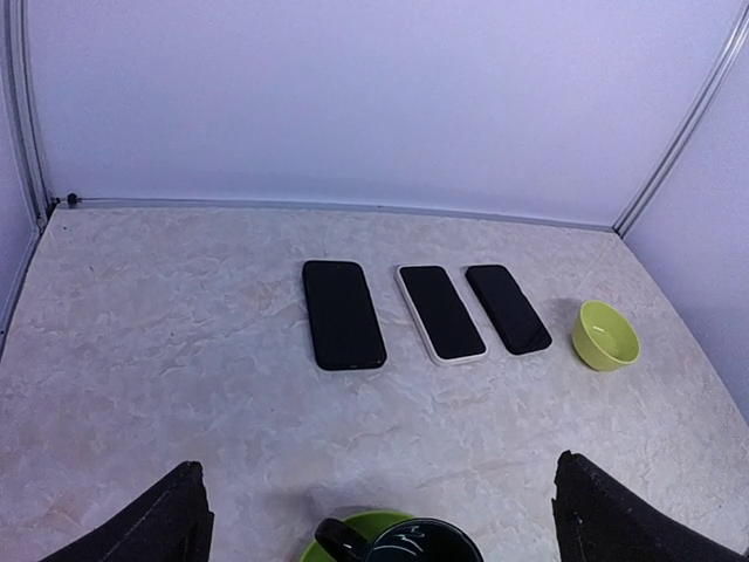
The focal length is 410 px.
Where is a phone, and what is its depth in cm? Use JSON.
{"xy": [346, 336], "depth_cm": 44.1}
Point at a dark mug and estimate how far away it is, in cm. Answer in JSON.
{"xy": [412, 539], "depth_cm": 24.6}
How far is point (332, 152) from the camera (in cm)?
57.5
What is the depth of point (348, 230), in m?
0.585
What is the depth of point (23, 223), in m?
0.415
